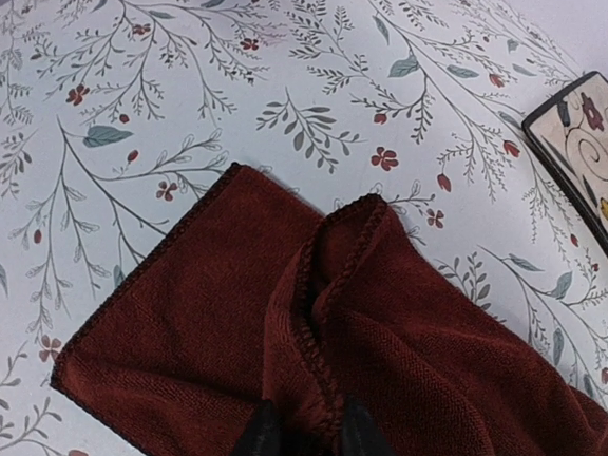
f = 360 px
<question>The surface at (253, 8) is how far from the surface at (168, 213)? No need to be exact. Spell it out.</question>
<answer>nineteen centimetres</answer>
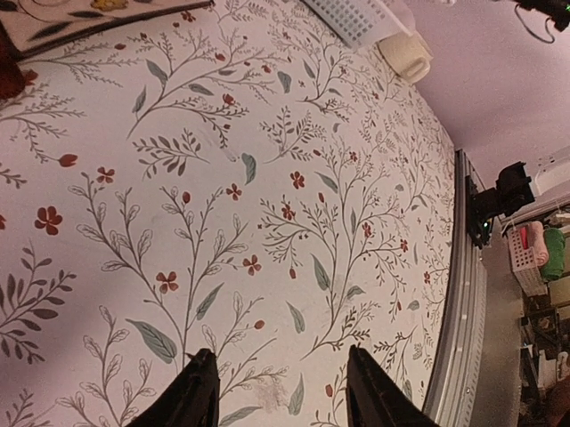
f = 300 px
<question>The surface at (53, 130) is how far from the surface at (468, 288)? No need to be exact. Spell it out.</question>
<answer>fifty-seven centimetres</answer>
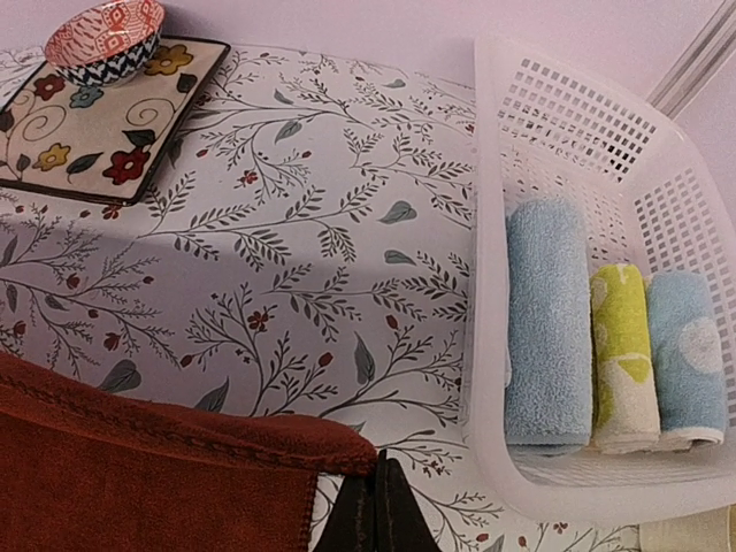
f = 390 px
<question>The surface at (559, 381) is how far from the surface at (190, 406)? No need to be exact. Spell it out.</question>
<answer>twenty centimetres</answer>
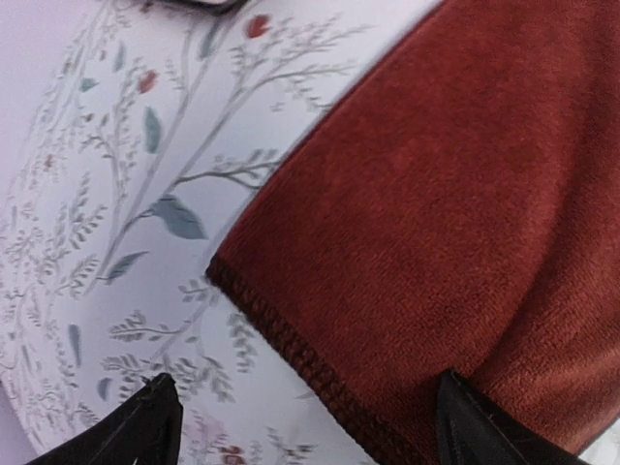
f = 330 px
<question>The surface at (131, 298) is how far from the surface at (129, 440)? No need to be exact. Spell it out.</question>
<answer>ten centimetres</answer>
